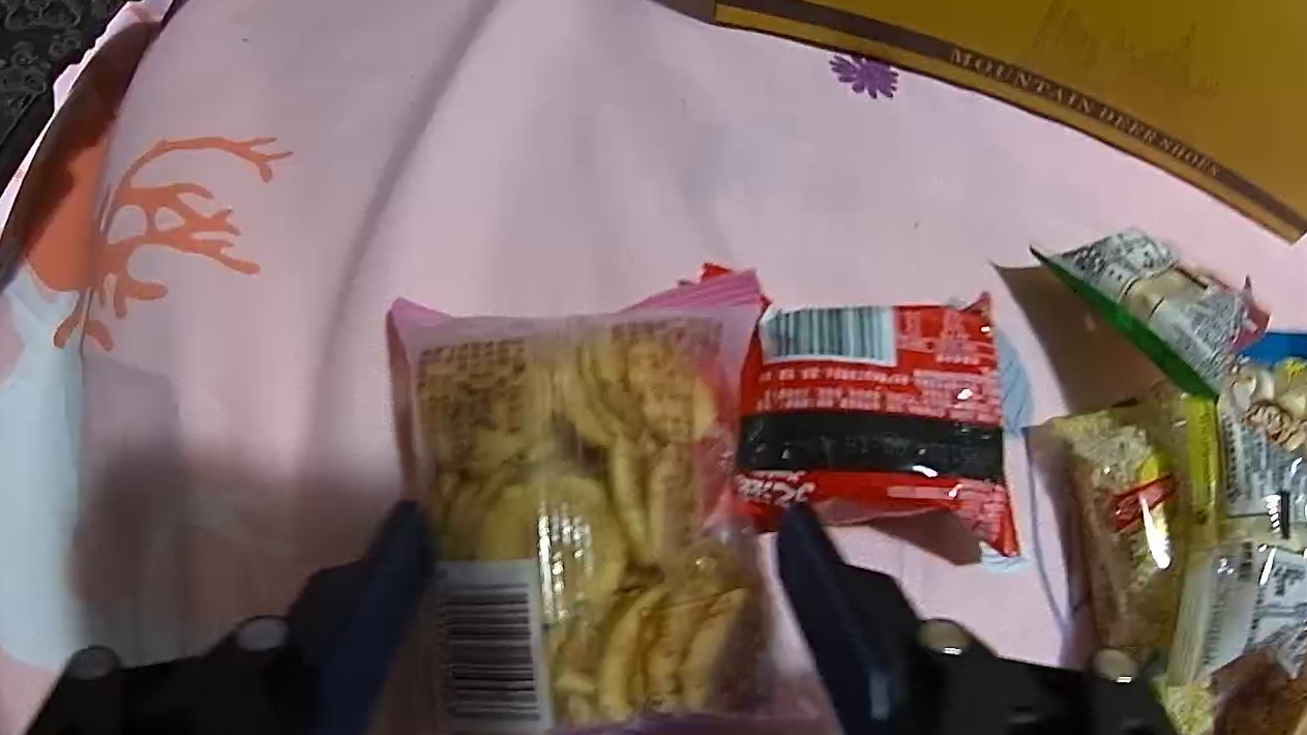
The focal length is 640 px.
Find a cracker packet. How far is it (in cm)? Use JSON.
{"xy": [598, 586], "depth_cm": 10.5}
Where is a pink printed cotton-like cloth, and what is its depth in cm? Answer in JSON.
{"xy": [443, 72], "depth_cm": 20.1}
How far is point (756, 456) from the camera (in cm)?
12.3
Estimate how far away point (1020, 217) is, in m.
0.174
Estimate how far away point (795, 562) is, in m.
0.100
